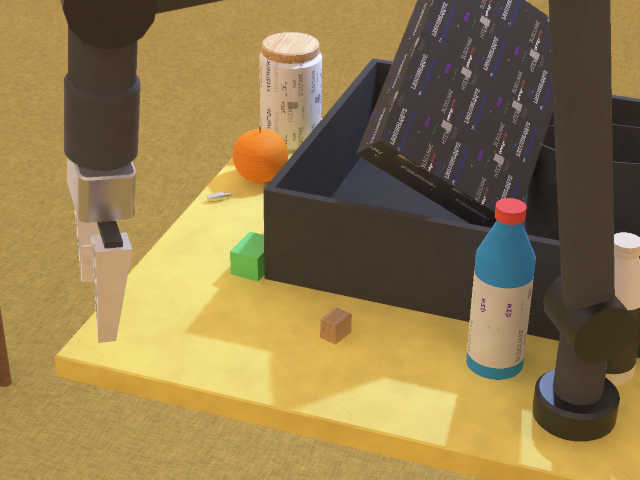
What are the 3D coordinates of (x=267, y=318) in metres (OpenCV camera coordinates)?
(-0.059, 0.088, 1.378)

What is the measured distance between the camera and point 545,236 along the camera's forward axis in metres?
1.438

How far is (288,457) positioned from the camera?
2446mm

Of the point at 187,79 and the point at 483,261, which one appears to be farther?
the point at 187,79

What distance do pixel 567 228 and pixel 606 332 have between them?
0.376ft

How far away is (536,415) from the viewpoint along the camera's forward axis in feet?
4.007

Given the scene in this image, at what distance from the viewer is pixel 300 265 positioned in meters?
1.418

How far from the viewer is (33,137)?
3.628m

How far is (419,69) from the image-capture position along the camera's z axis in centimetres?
136.4

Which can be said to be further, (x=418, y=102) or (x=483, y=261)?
(x=418, y=102)

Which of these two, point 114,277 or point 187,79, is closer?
point 114,277

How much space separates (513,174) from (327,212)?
0.710ft

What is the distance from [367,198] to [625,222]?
361 mm

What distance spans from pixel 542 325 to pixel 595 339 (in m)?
0.202

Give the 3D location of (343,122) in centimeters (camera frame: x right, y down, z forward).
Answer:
(3.0, -15.2, 159.5)

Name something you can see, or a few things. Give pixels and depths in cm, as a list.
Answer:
- box [465, 104]: 138.3 cm
- jar [290, 86]: 166.7 cm

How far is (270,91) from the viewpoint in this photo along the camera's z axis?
5.516ft

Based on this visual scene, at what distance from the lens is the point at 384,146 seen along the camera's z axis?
1.324m
